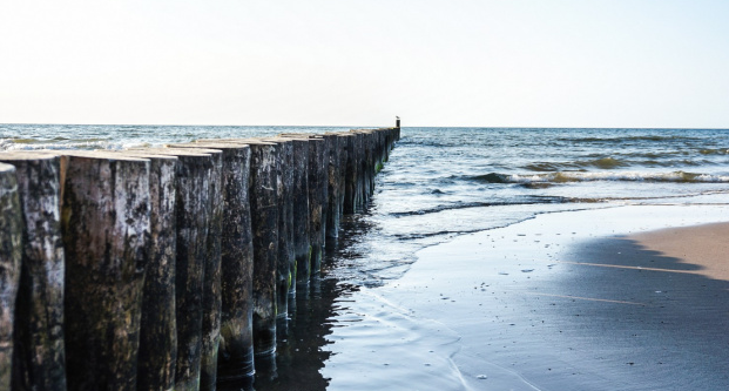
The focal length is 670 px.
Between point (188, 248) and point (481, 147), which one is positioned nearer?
point (188, 248)

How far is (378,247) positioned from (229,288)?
4.45 metres

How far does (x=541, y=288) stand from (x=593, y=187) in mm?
12305

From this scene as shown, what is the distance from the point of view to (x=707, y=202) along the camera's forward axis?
1361cm

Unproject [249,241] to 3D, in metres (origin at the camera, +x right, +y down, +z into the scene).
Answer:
(-0.66, 0.26, 3.87)

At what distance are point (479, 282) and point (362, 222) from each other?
165 inches

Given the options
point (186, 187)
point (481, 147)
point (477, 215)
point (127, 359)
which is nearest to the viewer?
point (127, 359)

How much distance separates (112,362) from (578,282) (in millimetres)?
4824

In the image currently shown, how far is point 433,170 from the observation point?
22453mm

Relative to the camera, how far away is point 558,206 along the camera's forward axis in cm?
1302

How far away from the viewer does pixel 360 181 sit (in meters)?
12.0

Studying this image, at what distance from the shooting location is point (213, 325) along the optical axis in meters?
3.37

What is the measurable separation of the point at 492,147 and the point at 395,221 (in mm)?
32353

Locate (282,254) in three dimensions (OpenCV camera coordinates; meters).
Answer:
(-0.60, 0.43, 4.88)

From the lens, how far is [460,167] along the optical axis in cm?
2403

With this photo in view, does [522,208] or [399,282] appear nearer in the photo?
[399,282]

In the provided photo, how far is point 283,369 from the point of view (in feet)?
13.4

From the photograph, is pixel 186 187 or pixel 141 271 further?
pixel 186 187

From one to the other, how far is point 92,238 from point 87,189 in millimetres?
161

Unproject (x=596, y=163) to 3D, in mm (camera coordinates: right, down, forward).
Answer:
(8570, -1163, 24892)

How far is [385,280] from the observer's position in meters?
6.34

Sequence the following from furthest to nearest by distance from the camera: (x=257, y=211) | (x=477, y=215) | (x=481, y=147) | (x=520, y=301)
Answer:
(x=481, y=147)
(x=477, y=215)
(x=520, y=301)
(x=257, y=211)

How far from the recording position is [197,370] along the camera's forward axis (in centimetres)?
312
